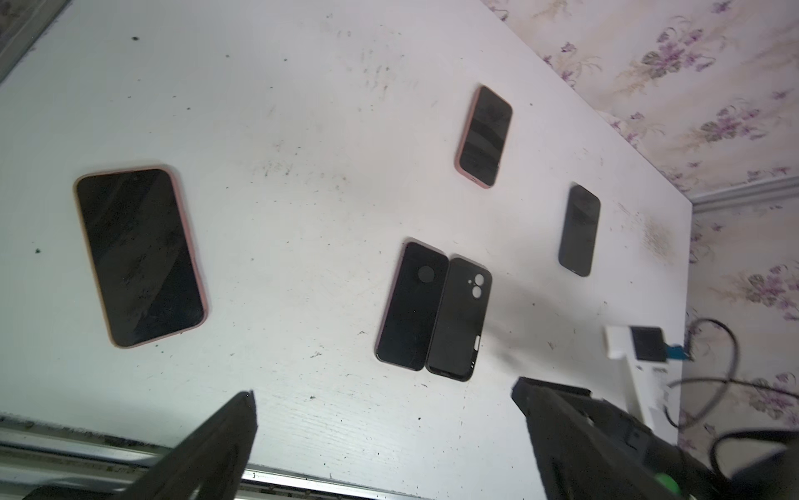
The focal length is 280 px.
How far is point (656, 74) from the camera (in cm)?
53.9
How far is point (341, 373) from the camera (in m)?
0.327
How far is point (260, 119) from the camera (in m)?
0.322
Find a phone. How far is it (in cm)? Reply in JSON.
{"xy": [145, 271], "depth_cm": 26.3}
